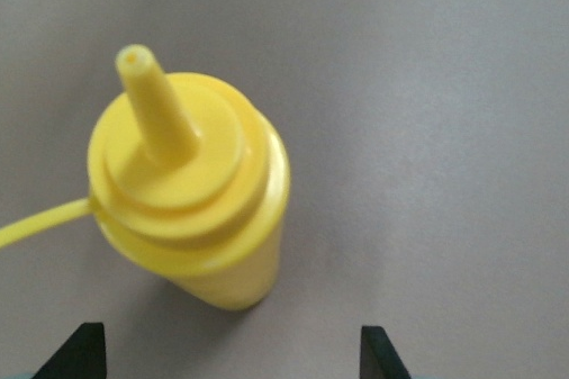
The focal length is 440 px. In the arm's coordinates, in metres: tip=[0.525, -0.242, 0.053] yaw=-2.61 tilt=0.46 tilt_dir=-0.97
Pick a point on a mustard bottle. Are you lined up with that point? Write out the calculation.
Mustard bottle: at (199, 205)
Going straight down, the gripper lands at: (247, 335)
Gap right in the image ≈ 0.001 m
Gap up in the image ≈ 0.025 m
Image right, in the arm's axes = (cos(yaw), sin(yaw)) = (cos(-2.61), sin(-2.61)) = (-0.862, -0.507)
Image up, in the arm's axes = (-sin(yaw), cos(yaw)) = (0.507, -0.862)
Move = gap right × image right + gap up × image up = 0.001 × (-0.862, -0.507) + 0.025 × (0.507, -0.862) = (0.012, -0.022) m
Goal = tip + move = (0.525, -0.242) + (0.012, -0.022) = (0.537, -0.264) m
Distance to move = √(0.012² + (-0.022)²) = 0.025 m
Lined up (within 0.02 m)? 0.025 ≥ 0.02, so no
